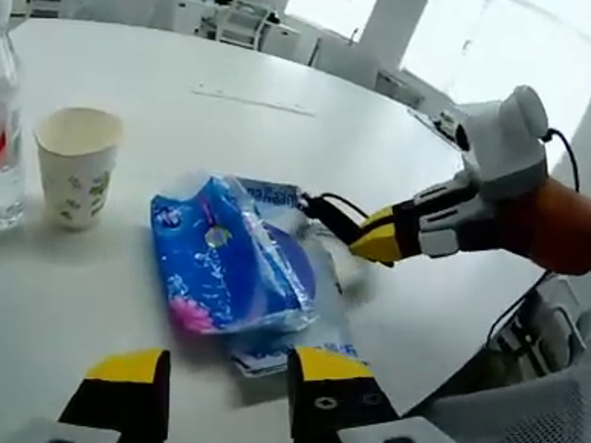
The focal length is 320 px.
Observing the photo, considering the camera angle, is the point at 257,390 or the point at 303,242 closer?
the point at 257,390

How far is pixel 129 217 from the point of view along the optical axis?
0.821 feet

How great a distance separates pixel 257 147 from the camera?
457 millimetres

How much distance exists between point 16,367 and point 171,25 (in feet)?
4.08

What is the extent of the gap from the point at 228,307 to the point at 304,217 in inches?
6.50

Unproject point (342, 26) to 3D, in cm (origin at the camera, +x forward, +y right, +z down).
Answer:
(334.0, 67.1, -228.7)

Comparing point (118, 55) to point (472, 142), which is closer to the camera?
point (472, 142)

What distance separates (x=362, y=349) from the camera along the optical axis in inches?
10.20

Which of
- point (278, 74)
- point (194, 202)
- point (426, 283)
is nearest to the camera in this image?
point (194, 202)

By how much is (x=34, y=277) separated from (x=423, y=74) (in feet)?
10.43

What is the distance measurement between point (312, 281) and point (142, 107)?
13.63 inches

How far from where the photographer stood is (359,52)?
5.595 ft

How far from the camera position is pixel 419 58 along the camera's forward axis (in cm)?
264.7

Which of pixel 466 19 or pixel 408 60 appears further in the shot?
pixel 408 60

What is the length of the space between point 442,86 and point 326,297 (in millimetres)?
2908

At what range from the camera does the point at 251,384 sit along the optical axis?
194 millimetres

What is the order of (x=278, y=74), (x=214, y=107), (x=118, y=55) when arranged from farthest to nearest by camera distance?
(x=278, y=74) > (x=118, y=55) > (x=214, y=107)

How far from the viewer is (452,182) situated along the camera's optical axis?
270 millimetres

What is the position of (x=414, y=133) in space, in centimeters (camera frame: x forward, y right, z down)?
(111.4, 45.3, -31.4)

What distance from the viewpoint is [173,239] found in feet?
0.74

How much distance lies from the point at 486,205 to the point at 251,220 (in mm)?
184

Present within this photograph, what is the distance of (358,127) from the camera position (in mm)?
782

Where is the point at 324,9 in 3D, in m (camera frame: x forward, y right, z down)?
(3.490, 0.501, -2.665)
